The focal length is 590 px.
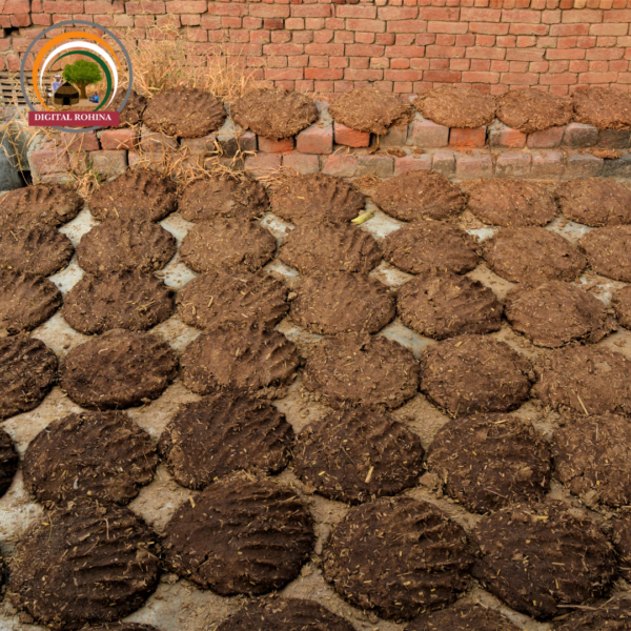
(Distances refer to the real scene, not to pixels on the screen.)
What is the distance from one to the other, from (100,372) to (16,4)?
6062 mm

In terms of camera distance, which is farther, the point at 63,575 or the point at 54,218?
the point at 54,218

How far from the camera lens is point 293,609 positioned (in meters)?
1.37

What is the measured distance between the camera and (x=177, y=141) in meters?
3.00

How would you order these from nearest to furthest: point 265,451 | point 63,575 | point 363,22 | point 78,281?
1. point 63,575
2. point 265,451
3. point 78,281
4. point 363,22

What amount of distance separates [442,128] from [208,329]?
168cm

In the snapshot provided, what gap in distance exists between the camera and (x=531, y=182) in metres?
2.94

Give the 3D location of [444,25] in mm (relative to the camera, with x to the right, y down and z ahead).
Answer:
(1383, -3110, 6387)

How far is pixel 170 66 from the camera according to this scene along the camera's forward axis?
3.35 m

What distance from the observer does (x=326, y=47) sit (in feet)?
21.5

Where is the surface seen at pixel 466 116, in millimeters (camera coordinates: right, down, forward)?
(760, -1004, 2996)

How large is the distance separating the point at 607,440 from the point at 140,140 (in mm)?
2482

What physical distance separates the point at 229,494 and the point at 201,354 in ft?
2.05

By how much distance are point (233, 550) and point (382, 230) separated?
1.68 metres

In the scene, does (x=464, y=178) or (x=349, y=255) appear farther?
(x=464, y=178)

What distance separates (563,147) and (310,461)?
226cm

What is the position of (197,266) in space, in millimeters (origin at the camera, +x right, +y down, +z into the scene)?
(-500, -207, 2514)

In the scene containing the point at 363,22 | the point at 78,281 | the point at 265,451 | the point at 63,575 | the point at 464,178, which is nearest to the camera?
the point at 63,575

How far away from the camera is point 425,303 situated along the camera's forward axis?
2.25m

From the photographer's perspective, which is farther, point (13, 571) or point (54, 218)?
point (54, 218)

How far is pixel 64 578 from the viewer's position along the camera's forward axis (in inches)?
56.3

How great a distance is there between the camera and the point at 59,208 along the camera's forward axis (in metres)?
2.81

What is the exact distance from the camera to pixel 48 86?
666 centimetres
